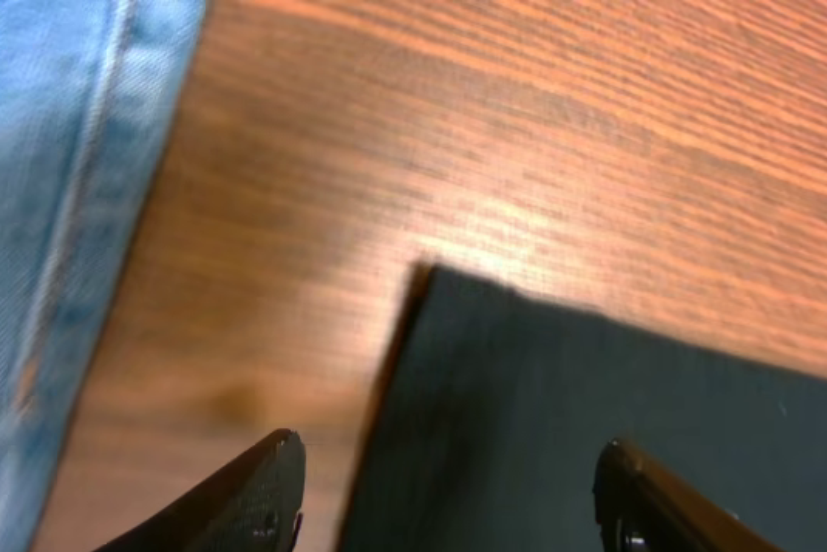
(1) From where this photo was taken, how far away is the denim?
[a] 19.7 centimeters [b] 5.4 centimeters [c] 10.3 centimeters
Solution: [c]
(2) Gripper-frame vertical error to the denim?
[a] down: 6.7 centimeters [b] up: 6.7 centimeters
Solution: [b]
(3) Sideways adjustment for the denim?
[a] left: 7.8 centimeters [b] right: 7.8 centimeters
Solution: [a]
